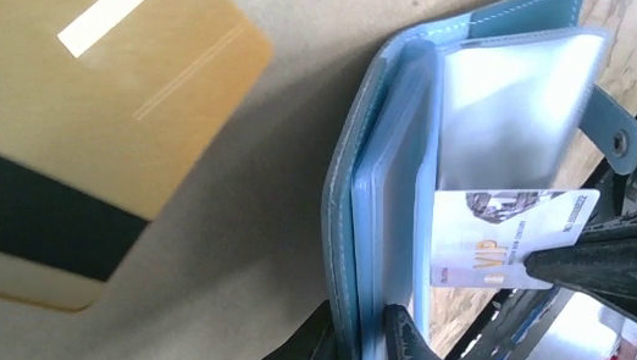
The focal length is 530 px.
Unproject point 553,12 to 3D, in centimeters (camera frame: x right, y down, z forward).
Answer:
(7.9, -5.6, 17.2)

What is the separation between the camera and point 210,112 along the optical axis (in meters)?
0.09

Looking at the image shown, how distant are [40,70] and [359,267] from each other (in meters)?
0.07

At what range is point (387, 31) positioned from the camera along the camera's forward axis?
147 millimetres

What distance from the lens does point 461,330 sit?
288mm

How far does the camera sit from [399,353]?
98 mm

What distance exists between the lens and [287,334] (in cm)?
17.7

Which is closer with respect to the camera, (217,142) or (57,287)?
(57,287)

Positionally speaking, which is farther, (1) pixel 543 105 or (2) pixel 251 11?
(1) pixel 543 105

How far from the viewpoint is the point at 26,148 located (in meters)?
0.07

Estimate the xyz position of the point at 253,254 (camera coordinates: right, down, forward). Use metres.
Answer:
(-0.018, 0.021, 0.150)

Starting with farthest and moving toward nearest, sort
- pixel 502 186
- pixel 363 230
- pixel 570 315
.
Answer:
1. pixel 570 315
2. pixel 502 186
3. pixel 363 230

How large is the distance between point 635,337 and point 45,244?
0.78 m

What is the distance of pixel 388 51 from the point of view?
5.41 inches

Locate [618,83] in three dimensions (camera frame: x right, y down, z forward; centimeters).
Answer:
(17.0, -5.5, 28.2)

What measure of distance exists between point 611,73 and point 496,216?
15.3cm

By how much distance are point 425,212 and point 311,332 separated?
0.07 meters

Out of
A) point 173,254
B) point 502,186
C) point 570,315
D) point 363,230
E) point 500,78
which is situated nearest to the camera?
point 363,230

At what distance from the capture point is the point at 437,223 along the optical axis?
7.12 inches

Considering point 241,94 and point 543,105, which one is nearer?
point 241,94

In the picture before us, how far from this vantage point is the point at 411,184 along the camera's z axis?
0.480 ft

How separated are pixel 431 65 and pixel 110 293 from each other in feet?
0.33
